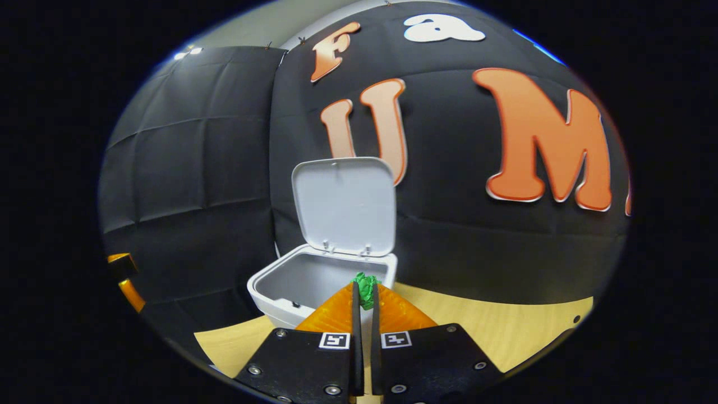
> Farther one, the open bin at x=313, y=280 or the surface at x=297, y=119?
That would be the surface at x=297, y=119.
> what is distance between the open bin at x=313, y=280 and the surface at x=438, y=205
roughly 33.5 centimeters
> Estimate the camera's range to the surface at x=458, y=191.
The surface at x=458, y=191 sits about 31.6 centimeters away.
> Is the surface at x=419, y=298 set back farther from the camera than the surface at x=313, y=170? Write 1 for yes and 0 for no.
1
